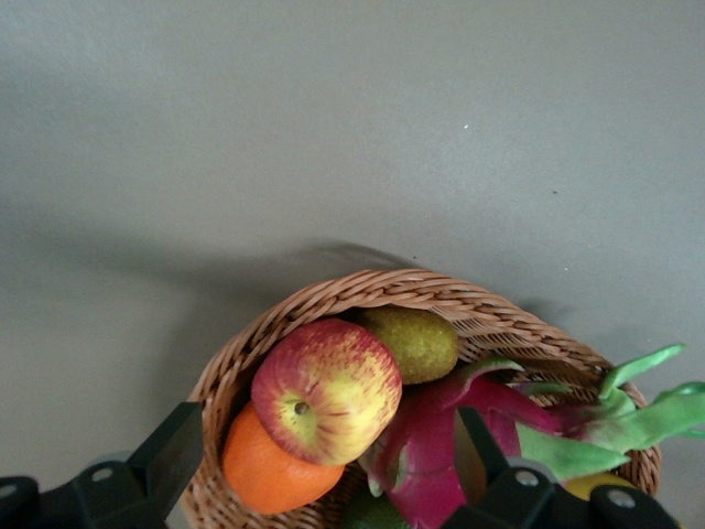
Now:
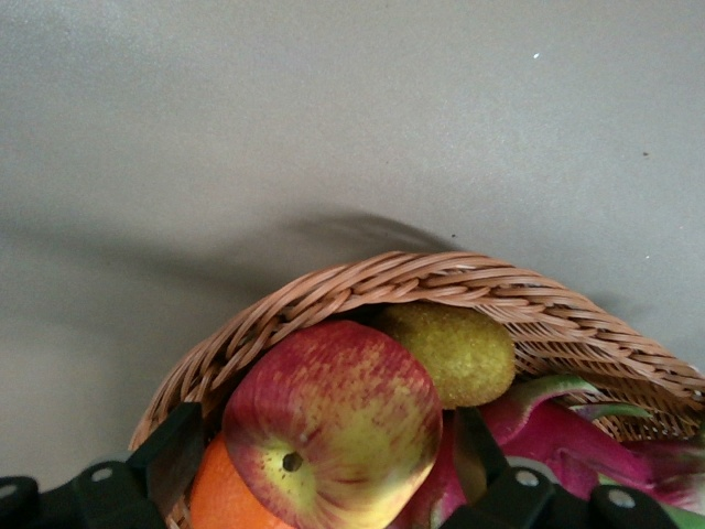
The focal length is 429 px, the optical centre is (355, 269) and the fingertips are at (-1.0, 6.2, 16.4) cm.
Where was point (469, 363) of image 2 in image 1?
[422, 347]
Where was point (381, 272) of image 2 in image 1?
[357, 284]
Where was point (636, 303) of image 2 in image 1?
[561, 305]
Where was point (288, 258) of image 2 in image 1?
[290, 277]
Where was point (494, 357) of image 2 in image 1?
[440, 343]
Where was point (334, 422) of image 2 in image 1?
[327, 377]
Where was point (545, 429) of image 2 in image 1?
[481, 394]
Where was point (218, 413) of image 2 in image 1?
[246, 388]
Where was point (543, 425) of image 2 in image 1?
[479, 392]
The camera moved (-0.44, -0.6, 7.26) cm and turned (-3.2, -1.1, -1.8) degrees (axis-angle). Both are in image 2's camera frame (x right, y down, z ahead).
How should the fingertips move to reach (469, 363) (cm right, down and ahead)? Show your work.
Match in image 1: (422, 347)
Lens distortion: small
Corrected for the turn = (422, 347) rotated by (3.2, 1.1, 1.8) degrees = (428, 325)
Parallax in x = 428 - 469 = -41 px
Pixels from centre = 428 - 355 = 73 px
Depth = (focal length · move right - pixels from centre · move ahead) / parallax = (429 · (-0.44) - 73 · 7.26) / (-41) = (-188.76 - 529.98) / (-41) = -718.74 / (-41) = 17.5 cm
Right of the camera = (x - centre x) · depth / focal length = (469 - 355) · 17.5 / 429 = 4.7 cm
Down from the camera = (y - centre y) · depth / focal length = (363 - 269) · 17.5 / 429 = 3.8 cm
From the fingertips = (right, down, depth) - fingertips = (4.7, 3.8, 17.5) - (-1.0, 6.2, 16.4) = (5.7, -2.4, 1.1) cm
Between the fingers? no
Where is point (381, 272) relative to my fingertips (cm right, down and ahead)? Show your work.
Match in image 1: (357, 284)
Lens distortion: small
Corrected for the turn = (357, 284) rotated by (3.2, 1.1, 1.8) degrees = (365, 260)
Parallax in x = 365 - 381 = -16 px
Pixels from centre = 365 - 355 = 10 px
Depth = (focal length · move right - pixels from centre · move ahead) / parallax = (429 · (-0.44) - 10 · 7.26) / (-16) = (-188.76 - 72.6) / (-16) = -261.36 / (-16) = 16.3 cm
Right of the camera = (x - centre x) · depth / focal length = (381 - 355) · 16.3 / 429 = 1.0 cm
Down from the camera = (y - centre y) · depth / focal length = (272 - 269) · 16.3 / 429 = 0.1 cm
From the fingertips = (right, down, depth) - fingertips = (1.0, 0.1, 16.3) - (-1.0, 6.2, 16.4) = (2.0, -6.1, -0.1) cm
Between the fingers? no
